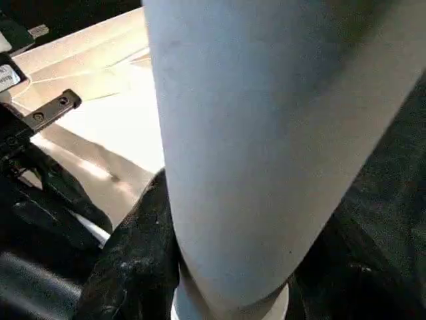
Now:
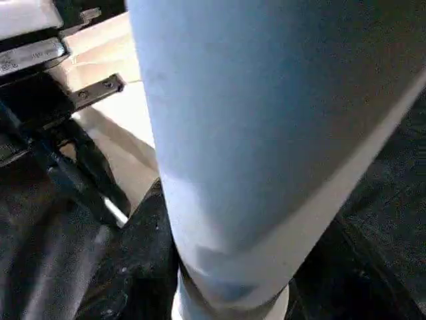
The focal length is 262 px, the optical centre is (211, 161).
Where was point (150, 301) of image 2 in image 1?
on the gripper
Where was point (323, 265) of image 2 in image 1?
on the gripper
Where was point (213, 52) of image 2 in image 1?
out of view
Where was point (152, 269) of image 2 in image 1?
on the gripper
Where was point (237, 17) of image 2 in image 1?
out of view
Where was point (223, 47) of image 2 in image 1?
out of view
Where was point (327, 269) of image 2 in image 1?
on the gripper
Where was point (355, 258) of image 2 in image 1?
on the gripper
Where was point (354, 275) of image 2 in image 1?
on the gripper
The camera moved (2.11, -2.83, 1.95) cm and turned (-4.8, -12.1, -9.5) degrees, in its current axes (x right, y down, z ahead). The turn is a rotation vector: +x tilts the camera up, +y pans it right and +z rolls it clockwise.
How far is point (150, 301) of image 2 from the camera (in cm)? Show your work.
Match in image 1: it moves with the camera, so can't triangulate
Depth ≈ 6.2 cm
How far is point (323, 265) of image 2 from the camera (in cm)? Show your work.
Match in image 1: it moves with the camera, so can't triangulate
Depth ≈ 7.1 cm
